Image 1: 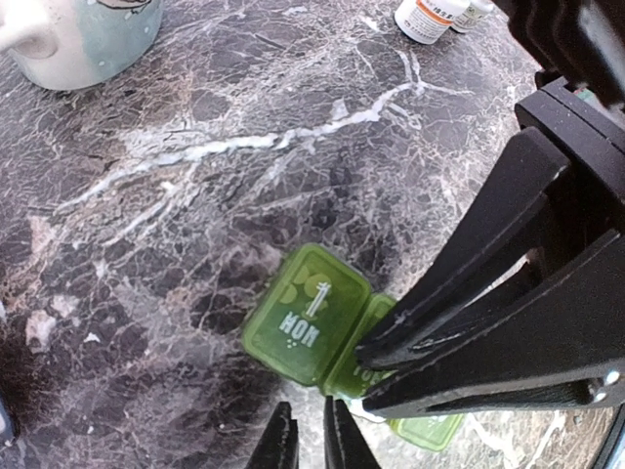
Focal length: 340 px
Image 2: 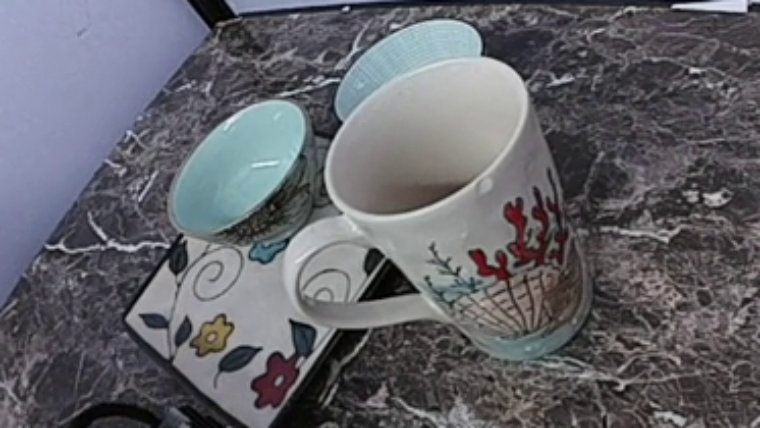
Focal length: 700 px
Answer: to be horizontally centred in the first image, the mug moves right.
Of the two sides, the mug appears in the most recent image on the right.
